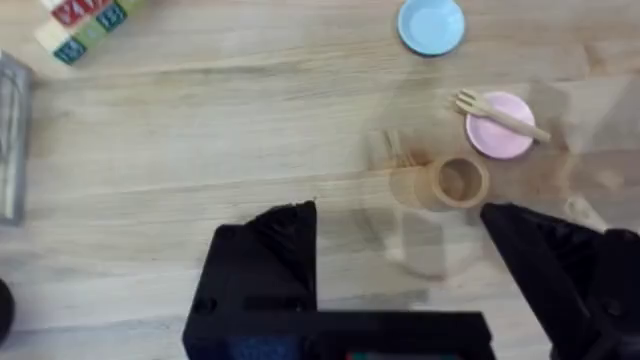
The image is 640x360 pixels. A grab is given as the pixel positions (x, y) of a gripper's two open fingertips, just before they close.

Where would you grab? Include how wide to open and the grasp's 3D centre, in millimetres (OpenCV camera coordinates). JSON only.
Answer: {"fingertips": [[435, 150], [461, 218]], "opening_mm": 77, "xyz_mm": [140, 0, 388]}

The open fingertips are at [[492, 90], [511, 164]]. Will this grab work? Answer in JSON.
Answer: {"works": true}

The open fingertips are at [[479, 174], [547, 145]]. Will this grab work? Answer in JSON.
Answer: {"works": false, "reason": "slips"}

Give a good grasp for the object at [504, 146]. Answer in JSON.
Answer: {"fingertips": [[490, 90], [505, 165]]}

